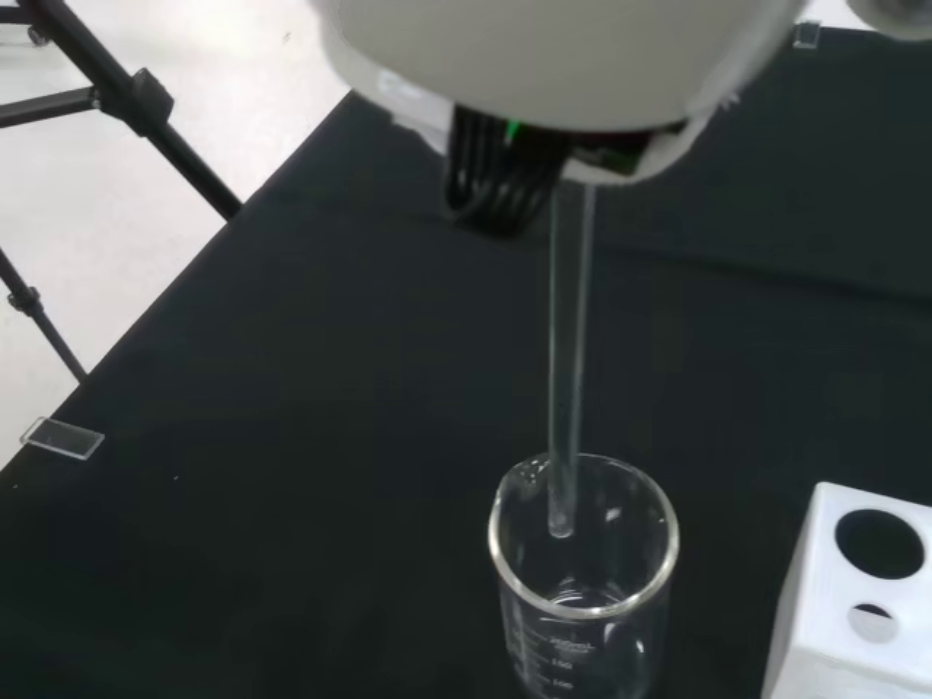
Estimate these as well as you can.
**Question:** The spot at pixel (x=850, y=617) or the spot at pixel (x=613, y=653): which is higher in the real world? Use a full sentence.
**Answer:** Of the spot at pixel (x=850, y=617) and the spot at pixel (x=613, y=653), the spot at pixel (x=850, y=617) is higher.

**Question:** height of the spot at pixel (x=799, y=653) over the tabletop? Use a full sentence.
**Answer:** Relative to the tabletop, the height of the spot at pixel (x=799, y=653) is 8.3 centimetres.

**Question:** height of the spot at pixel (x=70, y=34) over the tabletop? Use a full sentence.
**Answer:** Relative to the tabletop, the height of the spot at pixel (x=70, y=34) is 12.9 centimetres.

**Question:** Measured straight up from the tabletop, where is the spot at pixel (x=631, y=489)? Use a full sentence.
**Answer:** Relative to the tabletop, the height of the spot at pixel (x=631, y=489) is 9.5 centimetres.

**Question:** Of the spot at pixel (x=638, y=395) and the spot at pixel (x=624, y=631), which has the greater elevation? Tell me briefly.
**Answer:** The one that's higher is the spot at pixel (x=624, y=631).

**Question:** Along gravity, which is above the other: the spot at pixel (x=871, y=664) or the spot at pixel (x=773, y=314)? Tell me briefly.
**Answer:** The one that's higher is the spot at pixel (x=871, y=664).

